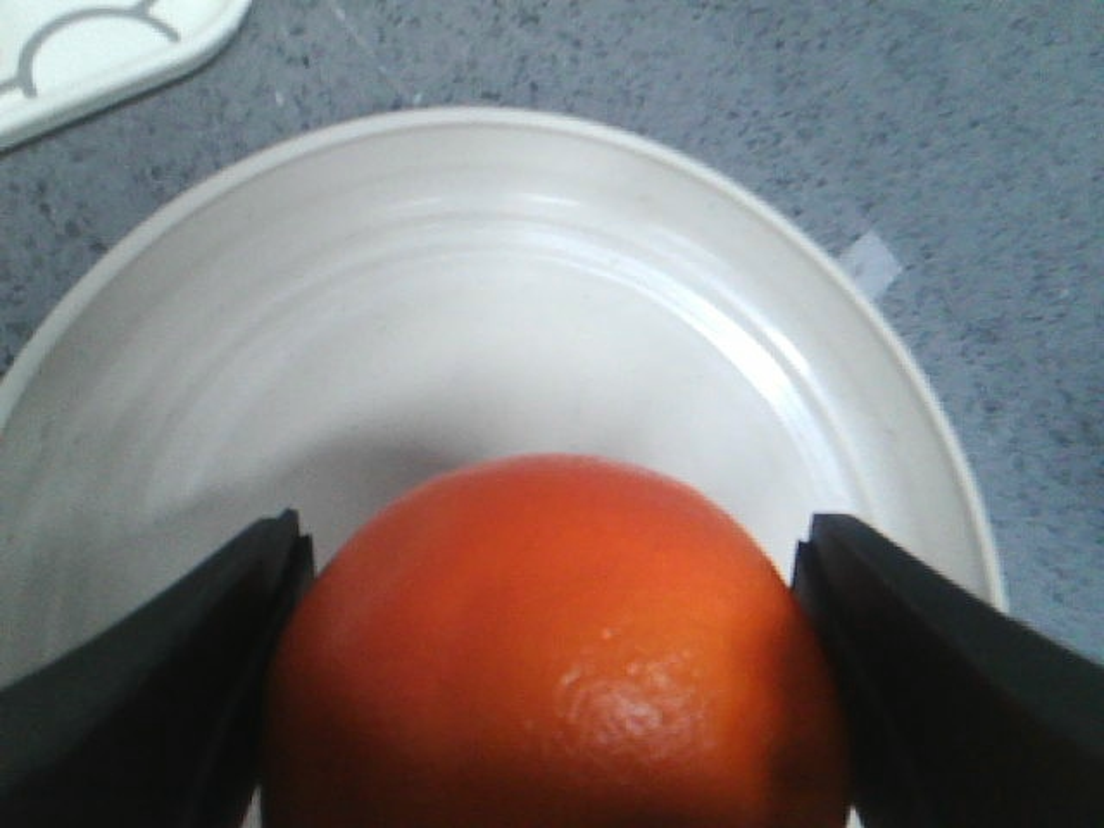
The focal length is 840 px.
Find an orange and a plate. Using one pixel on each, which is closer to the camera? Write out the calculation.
Orange: at (554, 639), depth ~ 8.3 cm
Plate: at (404, 297), depth ~ 17.6 cm
Depths: 8.3 < 17.6
Answer: orange
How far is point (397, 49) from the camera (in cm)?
19.9
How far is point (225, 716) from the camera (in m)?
0.090
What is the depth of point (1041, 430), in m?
0.244
